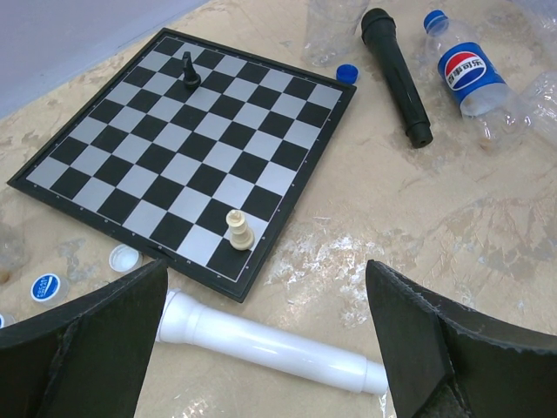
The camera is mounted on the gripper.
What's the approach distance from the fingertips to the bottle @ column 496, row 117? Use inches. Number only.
10.9

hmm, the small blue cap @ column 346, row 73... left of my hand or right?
right

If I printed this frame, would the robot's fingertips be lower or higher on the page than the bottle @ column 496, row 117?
lower

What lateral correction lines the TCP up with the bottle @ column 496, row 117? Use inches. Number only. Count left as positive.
-10.6

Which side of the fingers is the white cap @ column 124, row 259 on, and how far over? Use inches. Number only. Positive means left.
6.2

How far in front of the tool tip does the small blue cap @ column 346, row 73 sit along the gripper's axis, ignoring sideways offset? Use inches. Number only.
15.0

